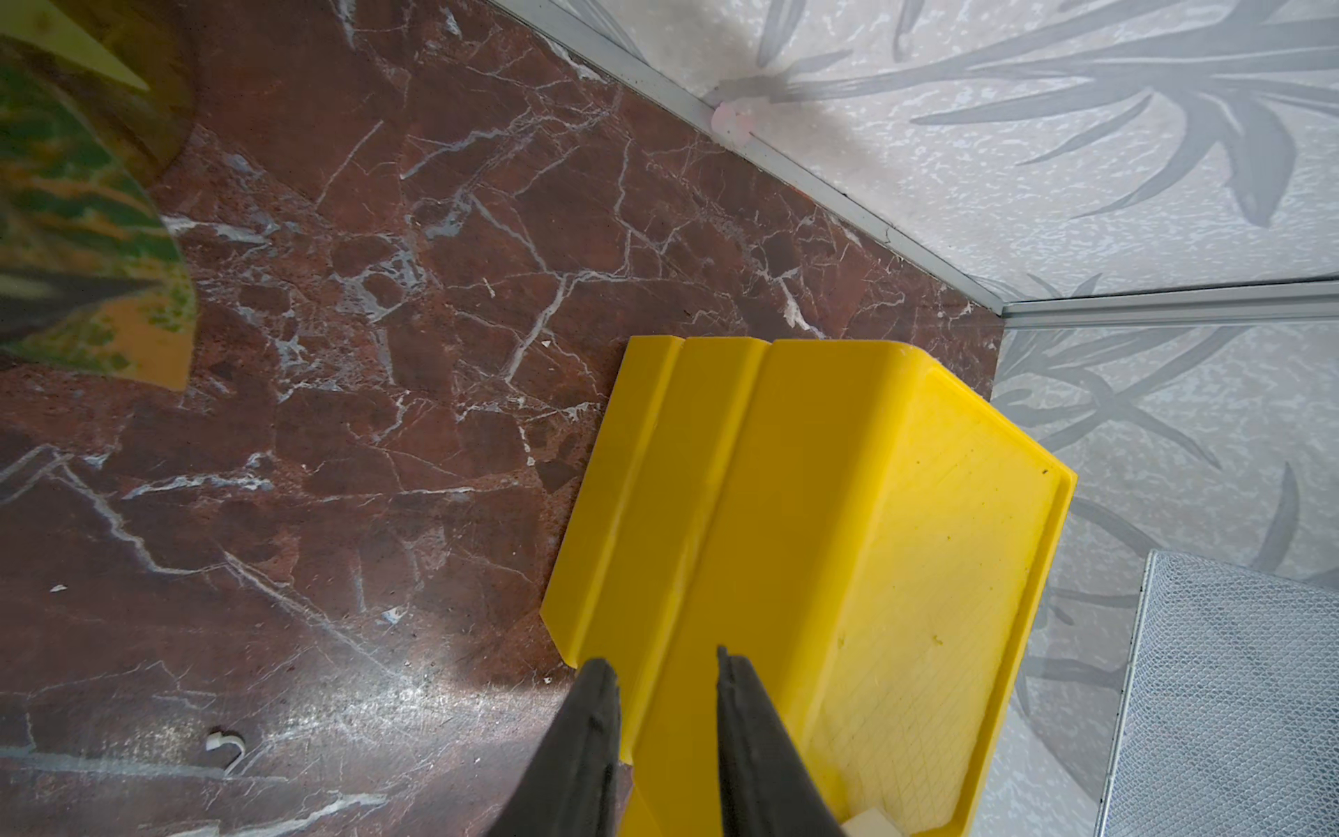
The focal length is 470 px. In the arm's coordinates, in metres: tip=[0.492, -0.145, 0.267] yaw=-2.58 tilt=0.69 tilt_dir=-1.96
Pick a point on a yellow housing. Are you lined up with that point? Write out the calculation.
Yellow housing: pixel (868, 508)
Going straight down, the gripper lands at: (450, 468)
Offset right in the image: about 0.102 m
Offset up in the image: about 0.012 m (measured parallel to the ground, though from here the point appears below the landing spot)
Image right, in the arm's axes = (cos(yaw), sin(yaw)) = (cos(-2.58), sin(-2.58)) = (-0.846, -0.533)
Image up, in the arm's axes = (-sin(yaw), cos(yaw)) = (0.533, -0.846)
Move = offset right * image right + offset up * image up = 0.102 * (-0.846, -0.533) + 0.012 * (0.533, -0.846) = (-0.080, -0.065) m
New position = tip + move = (0.492, -0.145) + (-0.080, -0.065) = (0.412, -0.210) m
Length of the move = sqrt((-0.080)^2 + (-0.065)^2) = 0.103 m
Lined up (within 0.02 m)? 0.103 >= 0.02, so no
